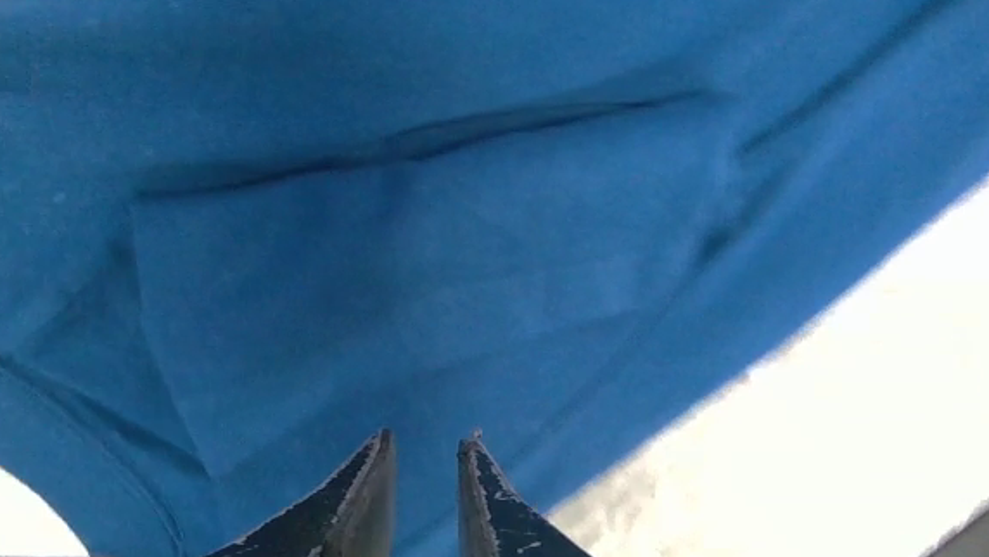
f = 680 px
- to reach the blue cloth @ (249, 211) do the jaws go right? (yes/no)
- no
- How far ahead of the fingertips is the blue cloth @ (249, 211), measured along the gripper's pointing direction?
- 2.3 in
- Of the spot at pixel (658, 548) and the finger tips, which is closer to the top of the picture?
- the finger tips
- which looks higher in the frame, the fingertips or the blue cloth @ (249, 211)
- the blue cloth @ (249, 211)
